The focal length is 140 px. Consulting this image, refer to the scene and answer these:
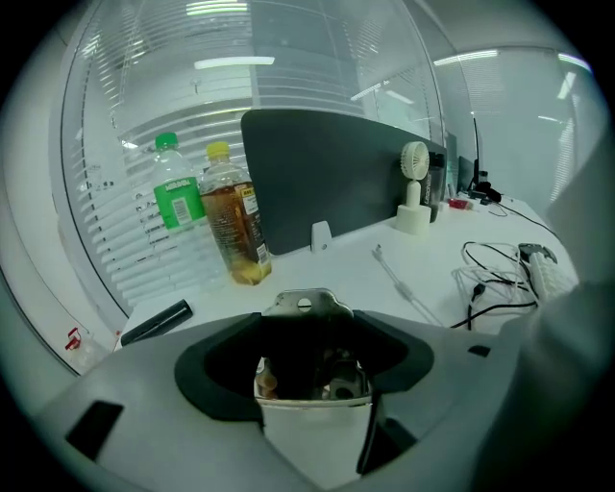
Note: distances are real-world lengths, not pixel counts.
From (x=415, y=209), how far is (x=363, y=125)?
0.716 ft

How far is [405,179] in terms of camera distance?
337 millimetres

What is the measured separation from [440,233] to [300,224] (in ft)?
1.12

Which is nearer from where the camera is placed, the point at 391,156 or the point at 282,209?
the point at 282,209

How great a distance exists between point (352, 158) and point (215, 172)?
0.23 meters

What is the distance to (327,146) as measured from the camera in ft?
0.71

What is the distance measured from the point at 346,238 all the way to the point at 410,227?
160mm

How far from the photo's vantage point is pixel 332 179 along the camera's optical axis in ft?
0.80

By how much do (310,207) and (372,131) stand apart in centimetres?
21.2

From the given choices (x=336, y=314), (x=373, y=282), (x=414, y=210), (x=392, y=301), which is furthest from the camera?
(x=414, y=210)

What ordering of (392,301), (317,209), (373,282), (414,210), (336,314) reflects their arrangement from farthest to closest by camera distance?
1. (414,210)
2. (317,209)
3. (373,282)
4. (392,301)
5. (336,314)

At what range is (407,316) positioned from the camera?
0.13 meters

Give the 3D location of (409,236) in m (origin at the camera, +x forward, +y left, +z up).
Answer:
(0.290, -0.232, 0.018)

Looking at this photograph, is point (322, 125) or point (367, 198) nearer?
point (322, 125)

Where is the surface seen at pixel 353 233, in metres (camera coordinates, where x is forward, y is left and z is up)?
(0.328, -0.105, 0.025)

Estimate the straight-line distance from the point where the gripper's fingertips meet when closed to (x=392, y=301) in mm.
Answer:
107

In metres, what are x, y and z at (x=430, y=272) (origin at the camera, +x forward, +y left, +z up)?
(0.184, -0.189, -0.043)

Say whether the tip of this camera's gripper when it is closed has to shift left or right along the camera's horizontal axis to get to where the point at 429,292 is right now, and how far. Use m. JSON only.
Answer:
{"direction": "right", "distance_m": 0.152}

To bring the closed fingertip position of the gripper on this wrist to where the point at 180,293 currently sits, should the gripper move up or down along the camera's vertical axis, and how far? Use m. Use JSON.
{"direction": "down", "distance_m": 0.035}

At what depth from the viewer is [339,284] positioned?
0.20m

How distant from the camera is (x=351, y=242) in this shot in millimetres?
296

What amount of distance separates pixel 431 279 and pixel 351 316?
0.17 m

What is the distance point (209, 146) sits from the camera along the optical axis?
0.450 feet

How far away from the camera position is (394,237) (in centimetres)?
29.5

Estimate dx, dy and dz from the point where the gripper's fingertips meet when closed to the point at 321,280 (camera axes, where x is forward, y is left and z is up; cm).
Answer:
(9.9, -1.2, 0.1)

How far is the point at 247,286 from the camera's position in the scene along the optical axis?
21.0 centimetres
